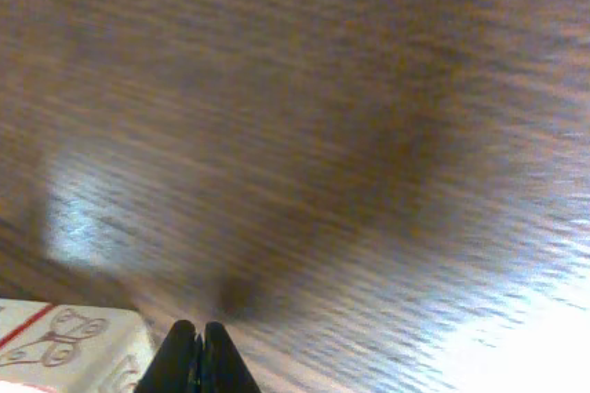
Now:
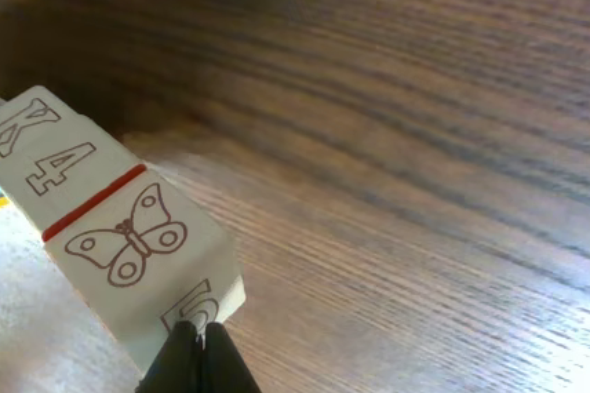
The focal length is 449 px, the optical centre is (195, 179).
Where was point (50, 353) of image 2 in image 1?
out of view
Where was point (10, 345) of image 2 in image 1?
out of view
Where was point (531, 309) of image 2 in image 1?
out of view
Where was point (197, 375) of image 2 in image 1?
on the gripper
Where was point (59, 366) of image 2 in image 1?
out of view
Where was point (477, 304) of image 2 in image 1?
out of view
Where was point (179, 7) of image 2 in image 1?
out of view
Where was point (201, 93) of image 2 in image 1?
out of view
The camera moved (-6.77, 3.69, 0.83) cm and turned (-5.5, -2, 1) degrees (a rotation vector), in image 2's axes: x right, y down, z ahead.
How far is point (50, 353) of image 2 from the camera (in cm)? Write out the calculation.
Same point in image 1: out of view, so can't triangulate
Depth ~ 22.5 cm
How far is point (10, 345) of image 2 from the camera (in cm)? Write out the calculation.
Same point in image 1: out of view, so can't triangulate
Depth ~ 24.0 cm
